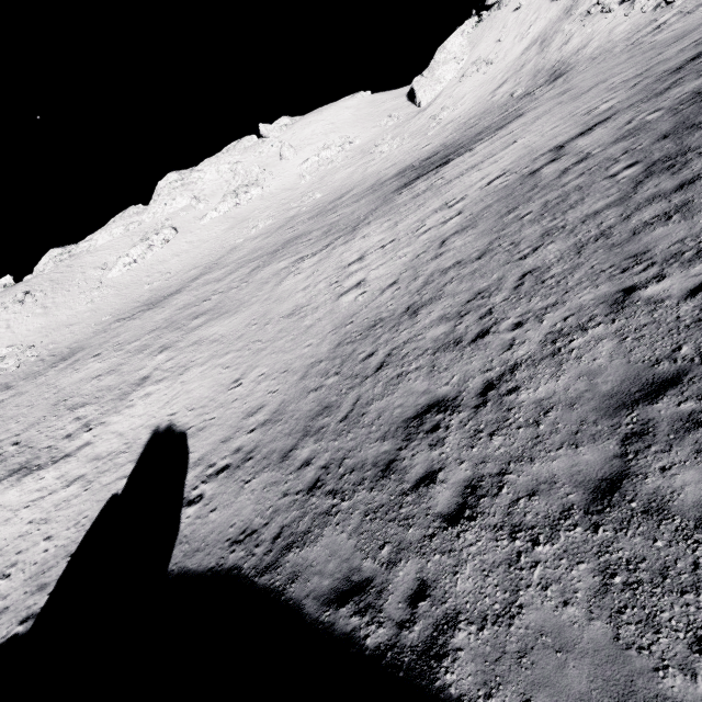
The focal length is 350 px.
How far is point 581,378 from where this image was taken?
6422 millimetres

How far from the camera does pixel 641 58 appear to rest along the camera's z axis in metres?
21.2

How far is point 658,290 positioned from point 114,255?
67.0 m

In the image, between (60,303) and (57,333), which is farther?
(60,303)

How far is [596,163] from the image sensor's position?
473 inches

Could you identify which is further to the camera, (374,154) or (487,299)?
(374,154)

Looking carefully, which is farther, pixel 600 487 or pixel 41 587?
pixel 41 587

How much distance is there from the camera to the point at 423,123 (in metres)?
49.9

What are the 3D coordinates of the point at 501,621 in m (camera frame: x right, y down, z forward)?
(1.94, 3.48, 4.52)

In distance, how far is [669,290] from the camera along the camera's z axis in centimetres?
659

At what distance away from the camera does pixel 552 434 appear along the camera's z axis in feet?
19.7

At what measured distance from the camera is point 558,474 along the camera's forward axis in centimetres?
544

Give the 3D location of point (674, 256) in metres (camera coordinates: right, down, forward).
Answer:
(6.54, -1.92, 7.10)

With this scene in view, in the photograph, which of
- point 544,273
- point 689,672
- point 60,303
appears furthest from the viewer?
point 60,303

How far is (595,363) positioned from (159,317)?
113 ft

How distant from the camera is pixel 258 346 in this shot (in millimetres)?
19094

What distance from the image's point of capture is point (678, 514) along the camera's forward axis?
4.18m

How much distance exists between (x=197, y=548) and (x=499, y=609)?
333 inches

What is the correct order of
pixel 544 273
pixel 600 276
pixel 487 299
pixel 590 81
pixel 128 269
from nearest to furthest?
pixel 600 276
pixel 544 273
pixel 487 299
pixel 590 81
pixel 128 269

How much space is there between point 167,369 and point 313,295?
1096 centimetres

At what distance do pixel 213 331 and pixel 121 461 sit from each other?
995 centimetres

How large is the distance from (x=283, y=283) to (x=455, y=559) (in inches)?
850

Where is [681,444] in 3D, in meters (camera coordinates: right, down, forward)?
(4.42, 1.25, 4.69)
